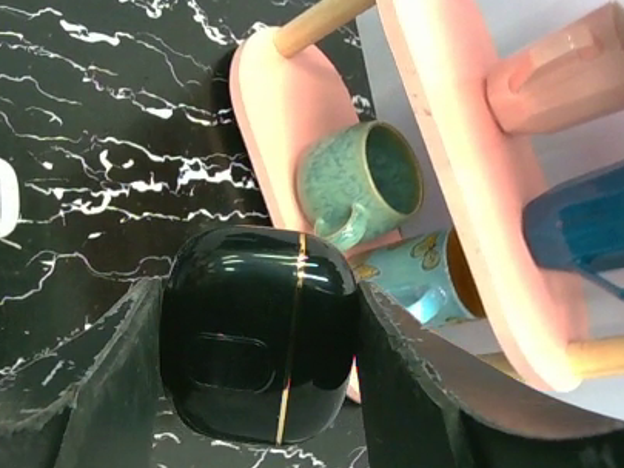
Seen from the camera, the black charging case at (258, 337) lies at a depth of 0.127 metres.
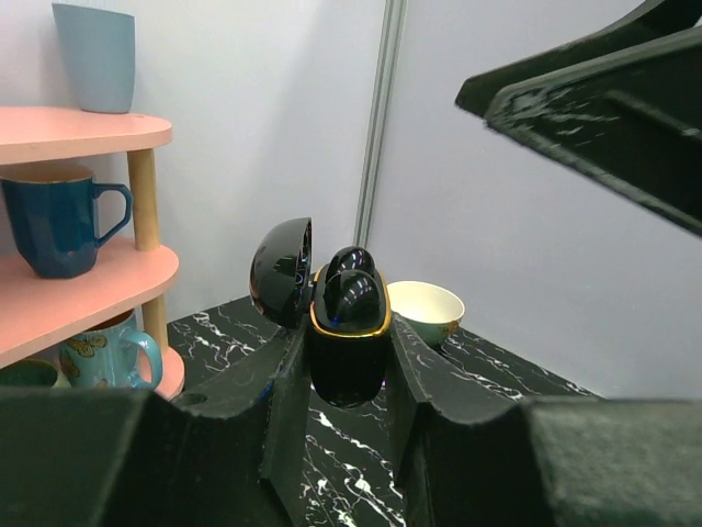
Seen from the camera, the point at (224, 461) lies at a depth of 0.052 metres.
